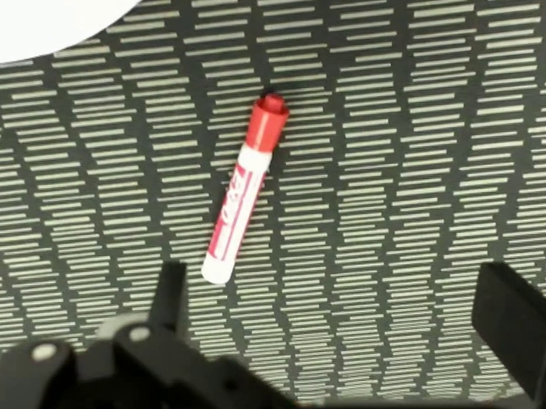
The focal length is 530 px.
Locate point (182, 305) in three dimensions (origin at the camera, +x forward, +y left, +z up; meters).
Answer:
(0.135, 0.023, -0.026)

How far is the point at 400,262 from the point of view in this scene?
0.345m

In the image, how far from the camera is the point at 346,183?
1.010 ft

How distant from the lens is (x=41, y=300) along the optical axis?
338mm

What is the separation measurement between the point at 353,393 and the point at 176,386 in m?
0.360

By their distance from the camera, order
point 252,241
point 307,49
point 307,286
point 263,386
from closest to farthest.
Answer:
point 263,386 → point 307,49 → point 252,241 → point 307,286

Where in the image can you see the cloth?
[377,213]

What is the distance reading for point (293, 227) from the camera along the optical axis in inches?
12.69

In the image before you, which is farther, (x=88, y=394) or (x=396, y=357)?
(x=396, y=357)

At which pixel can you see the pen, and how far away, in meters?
(245, 185), 0.282 meters

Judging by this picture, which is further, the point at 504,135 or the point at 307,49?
the point at 504,135

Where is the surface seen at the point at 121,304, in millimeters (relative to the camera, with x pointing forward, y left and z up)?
(347, 101, -67)

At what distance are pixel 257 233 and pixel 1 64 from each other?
16.6cm

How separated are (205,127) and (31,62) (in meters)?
0.090

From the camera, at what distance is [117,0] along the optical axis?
9.28 inches

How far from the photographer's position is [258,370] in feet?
1.299

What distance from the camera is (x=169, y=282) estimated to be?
5.49 inches

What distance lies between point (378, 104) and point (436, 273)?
131mm

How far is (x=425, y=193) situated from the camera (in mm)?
317
